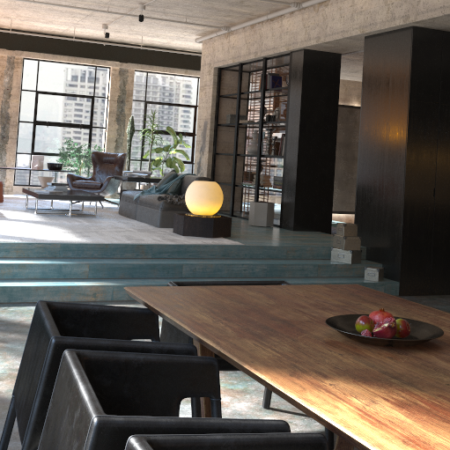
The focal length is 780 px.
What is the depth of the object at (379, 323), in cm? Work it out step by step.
Edges: (357, 323), (395, 323)
True size ≈ 14.6 cm
Apparent size = 395 - 357 = 38 px
Distance = focal length · true size / apparent size = 780 · 14.6 / 38 = 299.7 cm
